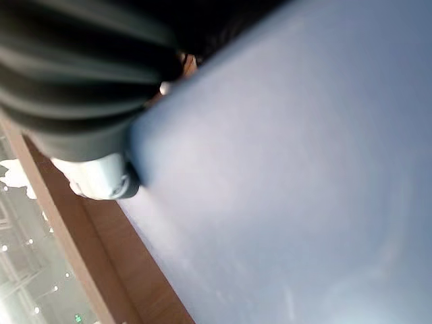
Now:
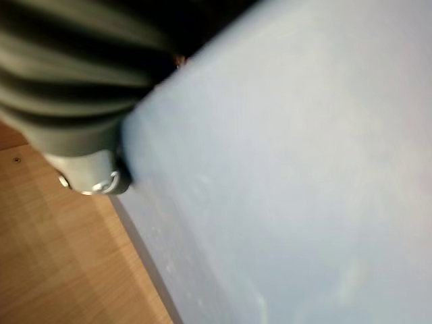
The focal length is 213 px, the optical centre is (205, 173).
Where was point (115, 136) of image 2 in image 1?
on the gripper
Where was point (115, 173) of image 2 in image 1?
on the gripper
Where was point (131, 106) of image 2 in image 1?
on the gripper
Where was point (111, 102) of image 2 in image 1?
on the gripper
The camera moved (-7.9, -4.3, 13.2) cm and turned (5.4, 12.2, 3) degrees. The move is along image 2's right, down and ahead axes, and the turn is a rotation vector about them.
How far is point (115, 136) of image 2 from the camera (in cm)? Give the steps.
In image 1: it moves with the camera, so can't triangulate
Depth ≈ 7.9 cm
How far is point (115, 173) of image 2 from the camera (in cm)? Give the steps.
In image 1: it moves with the camera, so can't triangulate
Depth ≈ 9.5 cm
